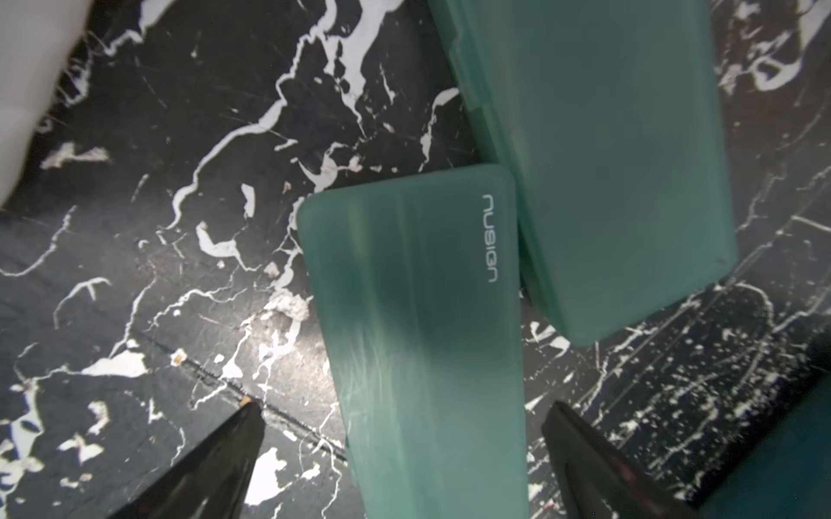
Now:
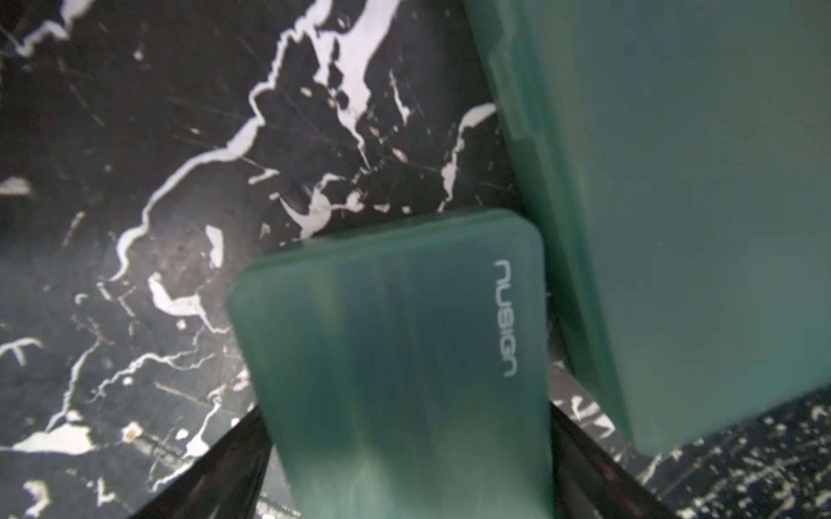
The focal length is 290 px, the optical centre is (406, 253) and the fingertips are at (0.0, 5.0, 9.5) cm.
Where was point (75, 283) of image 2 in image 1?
[139, 232]
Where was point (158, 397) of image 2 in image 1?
[201, 326]
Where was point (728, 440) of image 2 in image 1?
[658, 359]
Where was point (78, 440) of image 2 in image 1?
[135, 364]
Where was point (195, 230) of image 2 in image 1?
[233, 188]
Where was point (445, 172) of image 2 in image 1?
[423, 140]
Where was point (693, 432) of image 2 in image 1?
[610, 326]
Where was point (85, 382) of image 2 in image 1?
[143, 314]
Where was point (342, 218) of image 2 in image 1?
[346, 177]
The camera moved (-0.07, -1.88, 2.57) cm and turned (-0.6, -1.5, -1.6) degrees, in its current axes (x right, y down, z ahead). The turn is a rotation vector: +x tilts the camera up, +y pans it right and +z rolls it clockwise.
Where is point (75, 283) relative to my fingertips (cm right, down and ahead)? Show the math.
Same point in image 1: (139, 232)
Lens distortion: small
Corrected for the turn = (139, 232) rotated by (0.6, 1.5, 1.6) degrees = (153, 222)
Disparity in x = 153 − 75 = 78 px
Pixels from centre = 153 − 406 = -253 px
Depth = (focal length × move right − pixels from centre × move ahead) ÷ disparity = (290 × (-0.07) − (-253) × 2.57) ÷ 78 = (-20.3 − (-650.21)) ÷ 78 = 629.91 ÷ 78 = 8.1 cm
Right of the camera = (x − centre x) × depth ÷ focal length = (75 − 406) × 8.1 ÷ 290 = -9.2 cm
Down from the camera = (y − centre y) × depth ÷ focal length = (283 − 253) × 8.1 ÷ 290 = 0.8 cm
From the fingertips = (right, down, depth) − fingertips = (-9.2, 0.8, 8.1) − (0.0, 5.0, 9.5) = (-9.2, -4.2, -1.4) cm
Would closing now pinch that exact spot? no
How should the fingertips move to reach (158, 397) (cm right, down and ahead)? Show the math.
Same point in image 1: (201, 326)
Lens distortion: small
Corrected for the turn = (201, 326) rotated by (0.6, 1.5, 1.6) degrees = (211, 316)
Disparity in y = 316 − 397 = -81 px
Pixels from centre = 316 − 253 = 63 px
Depth = (focal length × move down − pixels from centre × move ahead) ÷ disparity = (290 × (-1.88) − 63 × 2.57) ÷ (-81) = (-545.2 − 161.91) ÷ (-81) = -707.11 ÷ (-81) = 8.7 cm
Right of the camera ≈ -7.5 cm
Down from the camera ≈ 4.1 cm
From the fingertips = (right, down, depth) − fingertips = (-7.5, 4.1, 8.7) − (0.0, 5.0, 9.5) = (-7.5, -0.9, -0.8) cm
Would closing now pinch that exact spot? no
